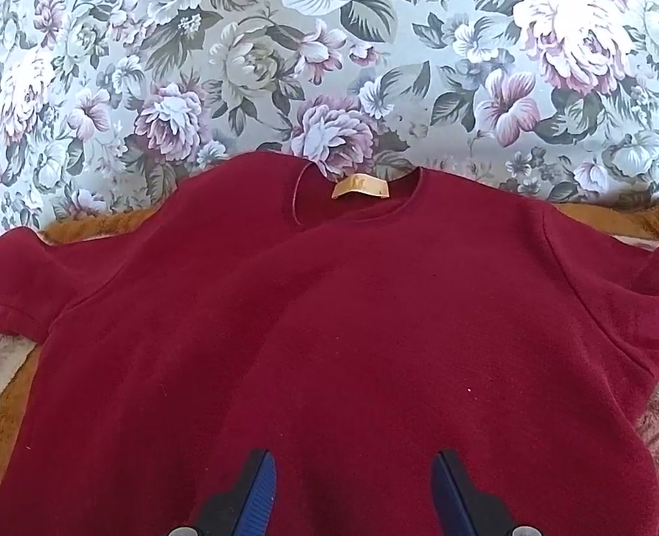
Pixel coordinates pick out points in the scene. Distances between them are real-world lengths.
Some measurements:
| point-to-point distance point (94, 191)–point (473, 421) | 43 centimeters |
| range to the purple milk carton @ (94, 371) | Not in this picture |
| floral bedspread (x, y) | (343, 38) |
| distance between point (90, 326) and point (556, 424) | 26 centimeters |
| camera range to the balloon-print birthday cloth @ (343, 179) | No balloon-print birthday cloth in this image |
